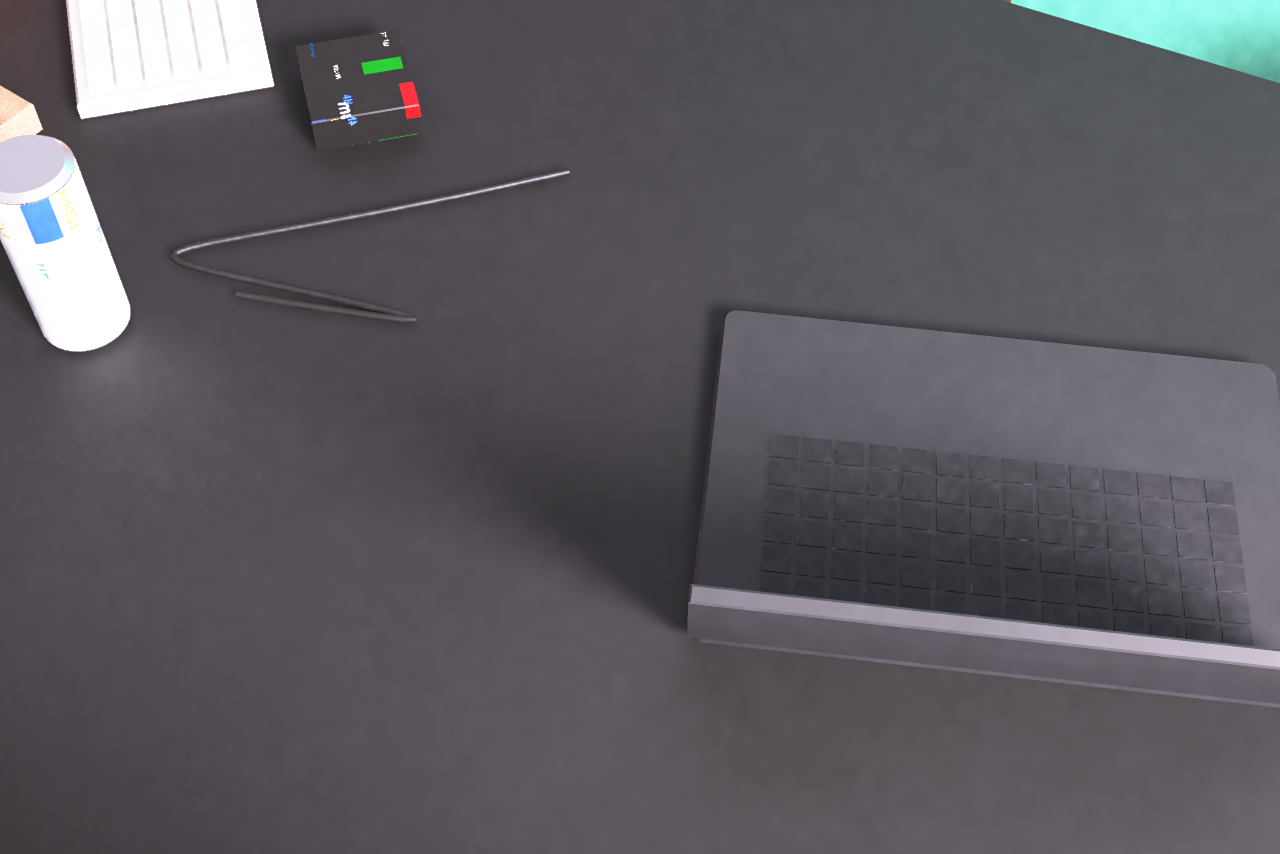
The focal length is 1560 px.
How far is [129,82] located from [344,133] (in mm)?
155

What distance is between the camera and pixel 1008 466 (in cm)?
89.1

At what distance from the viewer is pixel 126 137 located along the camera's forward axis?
104.9cm

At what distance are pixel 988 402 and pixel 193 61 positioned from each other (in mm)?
584

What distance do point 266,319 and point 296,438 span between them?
94mm

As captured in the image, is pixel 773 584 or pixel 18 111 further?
pixel 18 111

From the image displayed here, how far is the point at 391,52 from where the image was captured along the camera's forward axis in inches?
41.98

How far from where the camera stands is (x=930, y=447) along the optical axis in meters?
0.898

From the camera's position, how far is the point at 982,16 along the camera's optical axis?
1143 millimetres

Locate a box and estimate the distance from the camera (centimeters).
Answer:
(358, 90), 104.3 centimeters

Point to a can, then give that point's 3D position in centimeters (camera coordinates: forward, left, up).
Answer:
(58, 245), at (86.5, 32.3, 10.1)

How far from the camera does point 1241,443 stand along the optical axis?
90.5cm

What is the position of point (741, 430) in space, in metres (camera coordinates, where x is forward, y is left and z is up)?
(0.903, -0.059, -0.002)

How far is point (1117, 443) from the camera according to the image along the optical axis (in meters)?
0.903

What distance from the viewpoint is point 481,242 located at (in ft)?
3.283

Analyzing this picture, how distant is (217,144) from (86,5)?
0.531ft

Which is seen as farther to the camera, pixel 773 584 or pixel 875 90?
pixel 875 90

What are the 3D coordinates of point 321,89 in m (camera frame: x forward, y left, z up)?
(1.043, 0.213, 0.226)

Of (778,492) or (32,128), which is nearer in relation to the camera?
(778,492)
